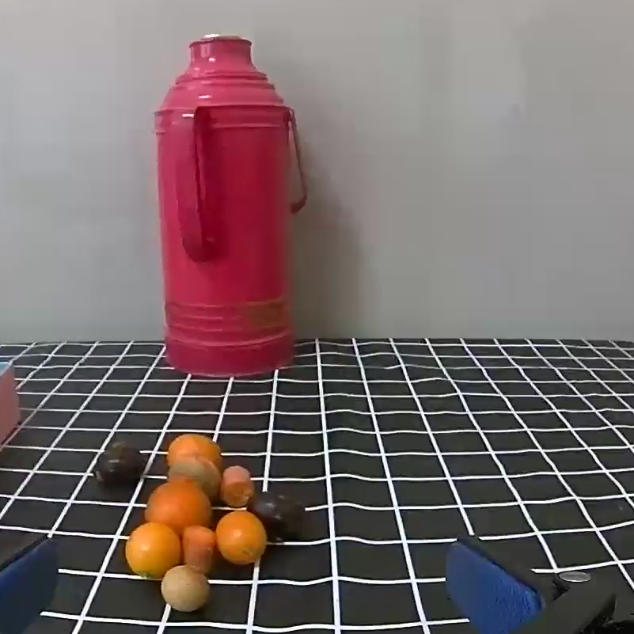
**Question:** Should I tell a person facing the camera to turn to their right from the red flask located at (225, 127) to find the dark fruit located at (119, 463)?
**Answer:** yes

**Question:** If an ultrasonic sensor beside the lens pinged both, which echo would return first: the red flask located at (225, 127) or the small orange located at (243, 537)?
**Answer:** the small orange

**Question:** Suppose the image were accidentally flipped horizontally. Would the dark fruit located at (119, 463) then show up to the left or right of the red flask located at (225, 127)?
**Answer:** right

